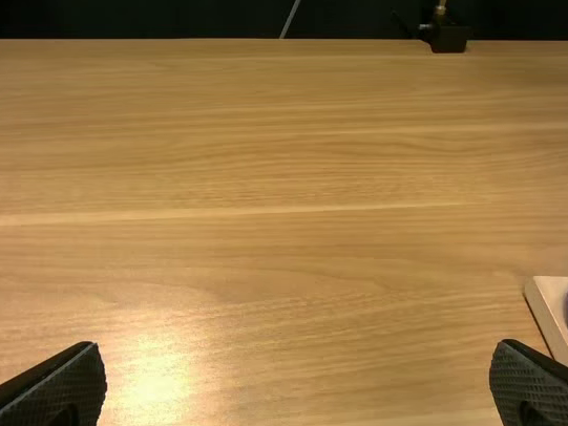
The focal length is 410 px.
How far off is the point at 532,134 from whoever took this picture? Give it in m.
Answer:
approx. 0.404 m
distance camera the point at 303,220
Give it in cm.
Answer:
approx. 30.5 cm
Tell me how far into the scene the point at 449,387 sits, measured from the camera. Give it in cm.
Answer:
approx. 21.2 cm
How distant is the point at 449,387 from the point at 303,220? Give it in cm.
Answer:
approx. 14.7 cm
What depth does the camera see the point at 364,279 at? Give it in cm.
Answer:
approx. 26.5 cm
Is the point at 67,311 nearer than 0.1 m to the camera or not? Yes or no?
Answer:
no
